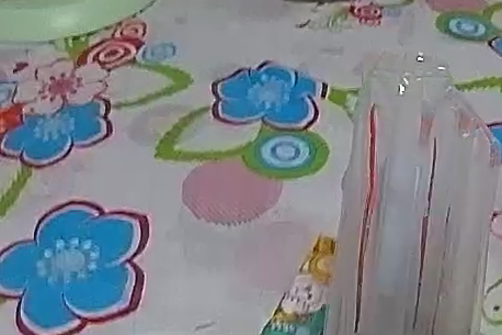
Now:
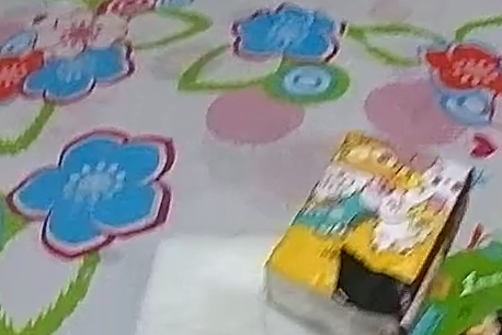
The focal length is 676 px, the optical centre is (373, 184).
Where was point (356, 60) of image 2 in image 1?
[336, 129]
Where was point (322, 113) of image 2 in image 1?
[300, 189]
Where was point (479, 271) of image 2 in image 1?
out of view
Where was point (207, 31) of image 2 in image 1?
[187, 90]
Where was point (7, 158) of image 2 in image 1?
out of view
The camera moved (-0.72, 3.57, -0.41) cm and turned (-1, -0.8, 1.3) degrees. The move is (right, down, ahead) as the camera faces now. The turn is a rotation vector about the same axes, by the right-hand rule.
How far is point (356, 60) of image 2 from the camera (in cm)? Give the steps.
In image 1: (336, 129)
Lens distortion: small
With the camera's turn undone = (336, 129) rotated by (1, 0.8, -1.3) degrees = (344, 118)
Shift in y = 118 − 60 = 58 px
Pixels from centre = 118 − 184 = -66 px
Depth = (focal length × move down − pixels from centre × move ahead) / shift = (676 × 3.57 − (-66) × (-0.41)) / 58 = (2413.32 − 27.06) / 58 = 2386.26 / 58 = 41.1 cm
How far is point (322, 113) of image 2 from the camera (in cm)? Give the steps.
In image 1: (300, 189)
Lens distortion: small
With the camera's turn undone = (300, 189) rotated by (1, 0.8, -1.3) degrees = (310, 179)
Shift in y = 179 − 113 = 66 px
Pixels from centre = 179 − 184 = -5 px
Depth = (focal length × move down − pixels from centre × move ahead) / shift = (676 × 3.57 − (-5) × (-0.41)) / 66 = (2413.32 − 2.05) / 66 = 2411.27 / 66 = 36.5 cm
